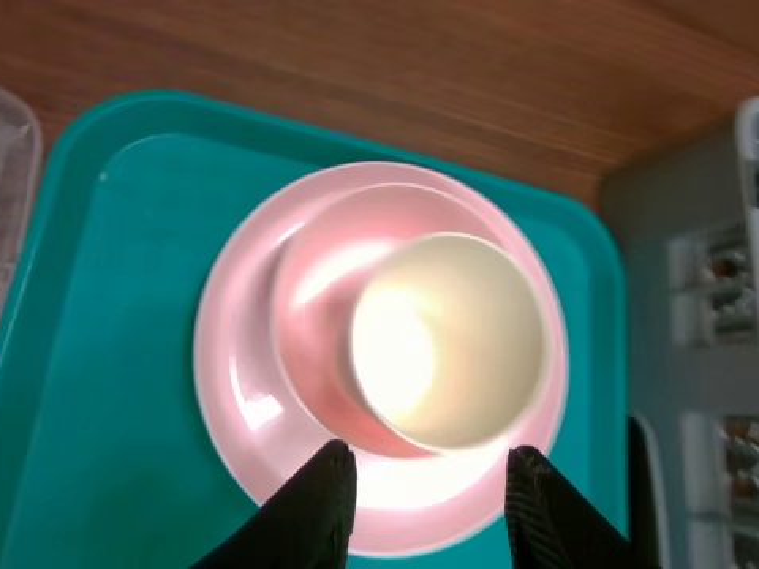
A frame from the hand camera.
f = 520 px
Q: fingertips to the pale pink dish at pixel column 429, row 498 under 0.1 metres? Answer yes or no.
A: no
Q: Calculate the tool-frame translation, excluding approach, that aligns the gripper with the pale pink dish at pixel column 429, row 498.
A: left: 0.001 metres, down: 0.128 metres
